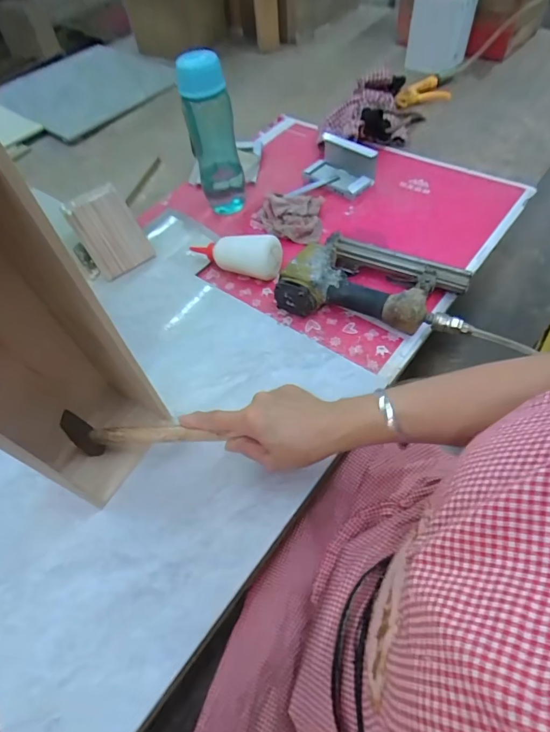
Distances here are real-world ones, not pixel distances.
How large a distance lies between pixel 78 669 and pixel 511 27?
1426 mm

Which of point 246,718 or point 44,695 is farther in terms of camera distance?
point 246,718

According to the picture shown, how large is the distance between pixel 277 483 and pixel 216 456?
2.92 inches

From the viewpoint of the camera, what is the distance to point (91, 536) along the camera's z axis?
415mm

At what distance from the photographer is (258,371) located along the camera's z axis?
20.32 inches

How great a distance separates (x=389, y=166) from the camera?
2.569 feet

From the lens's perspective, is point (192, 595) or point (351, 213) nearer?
point (192, 595)

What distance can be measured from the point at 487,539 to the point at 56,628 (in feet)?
1.272

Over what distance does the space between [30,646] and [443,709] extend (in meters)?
0.377

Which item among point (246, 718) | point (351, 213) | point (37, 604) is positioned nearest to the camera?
point (37, 604)

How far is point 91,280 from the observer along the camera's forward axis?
639 mm

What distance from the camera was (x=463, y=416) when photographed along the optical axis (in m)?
0.339

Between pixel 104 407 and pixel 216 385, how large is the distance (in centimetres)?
13.3

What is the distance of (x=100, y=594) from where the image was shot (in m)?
0.383

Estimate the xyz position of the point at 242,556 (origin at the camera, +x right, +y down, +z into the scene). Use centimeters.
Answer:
(-3.2, 18.8, 39.7)

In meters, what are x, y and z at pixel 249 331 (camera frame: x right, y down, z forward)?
(-0.035, -0.048, 0.555)

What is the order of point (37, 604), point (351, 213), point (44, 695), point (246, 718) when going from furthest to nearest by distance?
point (351, 213) > point (246, 718) > point (37, 604) > point (44, 695)

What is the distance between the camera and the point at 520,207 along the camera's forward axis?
67.7 cm

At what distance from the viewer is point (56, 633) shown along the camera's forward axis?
14.47 inches

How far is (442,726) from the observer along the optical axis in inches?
5.80

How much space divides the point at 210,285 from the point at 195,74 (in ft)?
0.968

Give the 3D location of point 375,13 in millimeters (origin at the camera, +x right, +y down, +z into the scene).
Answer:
(351, -1237, 1406)

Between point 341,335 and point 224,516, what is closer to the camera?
point 224,516
